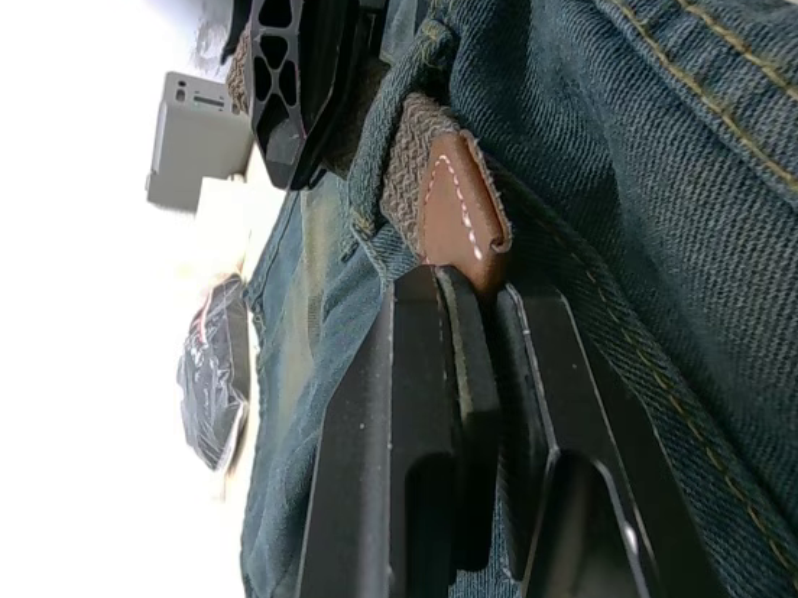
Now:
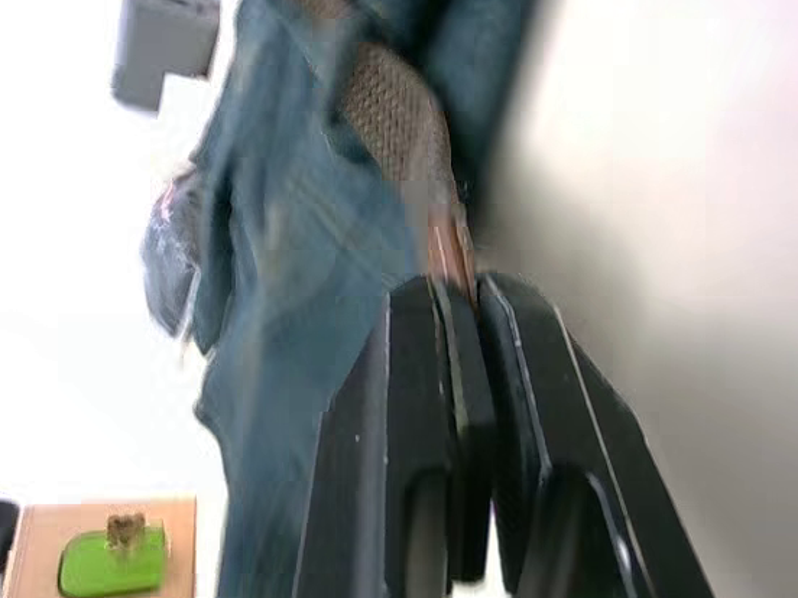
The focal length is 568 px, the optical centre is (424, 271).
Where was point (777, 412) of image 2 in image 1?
out of view
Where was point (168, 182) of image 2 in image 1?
[206, 295]
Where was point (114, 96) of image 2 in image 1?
[151, 199]
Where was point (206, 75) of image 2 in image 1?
[244, 175]
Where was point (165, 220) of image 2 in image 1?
[204, 343]
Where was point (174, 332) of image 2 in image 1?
[215, 467]
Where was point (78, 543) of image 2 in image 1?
out of view
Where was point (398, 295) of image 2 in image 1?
on the gripper
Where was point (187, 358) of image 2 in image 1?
[229, 493]
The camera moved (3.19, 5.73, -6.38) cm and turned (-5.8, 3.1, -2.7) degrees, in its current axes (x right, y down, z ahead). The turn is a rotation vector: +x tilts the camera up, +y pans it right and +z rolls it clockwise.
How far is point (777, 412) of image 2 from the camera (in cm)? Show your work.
Same point in image 1: out of view, so can't triangulate
Depth by eye ≈ 7.5 cm
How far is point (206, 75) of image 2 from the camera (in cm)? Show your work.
Same point in image 1: (244, 175)
Lens distortion: small
Corrected for the turn = (244, 175) rotated by (5.8, -3.1, 2.7) degrees = (211, 103)
Disparity in y = 103 - 75 = 28 px
Pixels from centre = 103 - 271 = -168 px
Depth = (focal length * move down - pixels from centre * move ahead) / disparity = (568 * 5.73 - (-168) * (-6.38)) / 28 = (3254.64 - 1071.84) / 28 = 2182.8 / 28 = 78.0 cm
